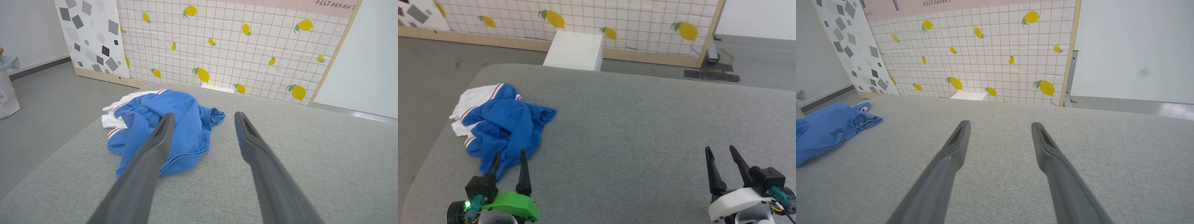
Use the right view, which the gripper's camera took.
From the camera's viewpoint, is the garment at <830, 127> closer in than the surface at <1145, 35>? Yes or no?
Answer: Yes.
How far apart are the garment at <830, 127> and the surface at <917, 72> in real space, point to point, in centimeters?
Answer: About 84.2 centimeters.
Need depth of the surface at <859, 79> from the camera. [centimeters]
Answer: Around 130.2 centimeters.
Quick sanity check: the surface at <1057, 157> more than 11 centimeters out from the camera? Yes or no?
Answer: No.
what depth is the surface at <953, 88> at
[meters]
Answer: Depth: 1.051 meters.
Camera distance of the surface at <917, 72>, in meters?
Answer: About 1.067 meters from the camera.
